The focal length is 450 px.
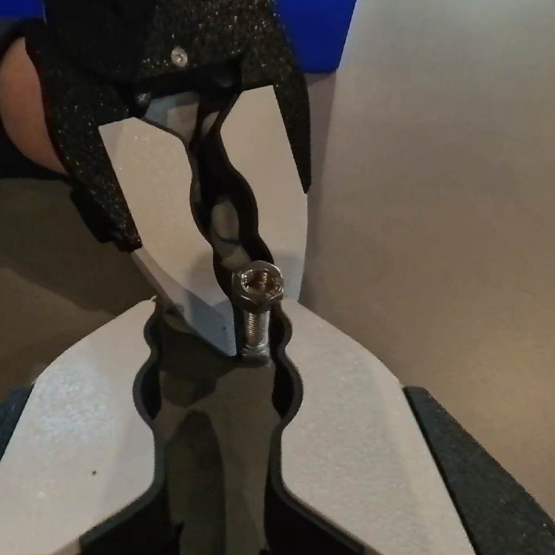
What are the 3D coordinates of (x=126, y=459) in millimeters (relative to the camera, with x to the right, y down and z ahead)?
(-26, 31, 69)

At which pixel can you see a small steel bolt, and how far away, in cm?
(252, 332), 16.8 cm

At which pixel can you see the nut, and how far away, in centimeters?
[259,283], 15.7 centimeters

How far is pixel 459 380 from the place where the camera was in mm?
182

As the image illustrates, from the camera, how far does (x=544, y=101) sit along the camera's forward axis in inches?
12.15

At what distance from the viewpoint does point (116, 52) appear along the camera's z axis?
15.0cm

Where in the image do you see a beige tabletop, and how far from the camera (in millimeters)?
(494, 271), 220 millimeters

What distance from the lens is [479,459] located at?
7.7 centimetres

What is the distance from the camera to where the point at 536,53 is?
0.342 metres

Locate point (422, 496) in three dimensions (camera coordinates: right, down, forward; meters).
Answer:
(0.022, 0.035, 0.068)

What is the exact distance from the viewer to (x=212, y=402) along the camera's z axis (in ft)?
0.549

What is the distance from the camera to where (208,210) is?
21.5cm

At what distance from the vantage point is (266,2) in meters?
0.177
